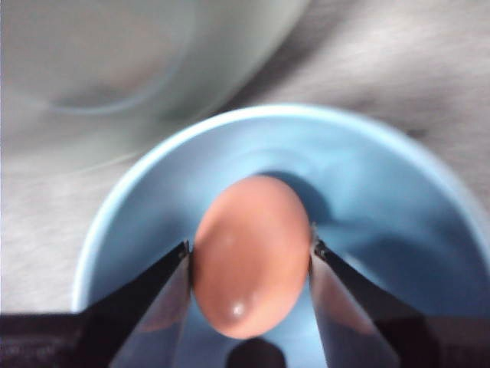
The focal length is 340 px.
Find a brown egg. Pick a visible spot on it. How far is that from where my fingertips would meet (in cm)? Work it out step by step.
Where the fingertips would meet: at (250, 249), depth ≈ 13.4 cm
Brown egg: at (250, 256), depth ≈ 11.1 cm
Forward = object depth − fingertip depth = 11.1 − 13.4 = -2.3 cm
Right of the fingertips ≈ 0.0 cm
Down from the fingertips ≈ -0.2 cm
Total distance = √(forward² + right² + down²) = √((-2.3)² + 0.0² + (-0.2)²) = 2.3 cm
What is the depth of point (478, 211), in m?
0.140
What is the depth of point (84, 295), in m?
0.104
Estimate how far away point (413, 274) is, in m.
0.118
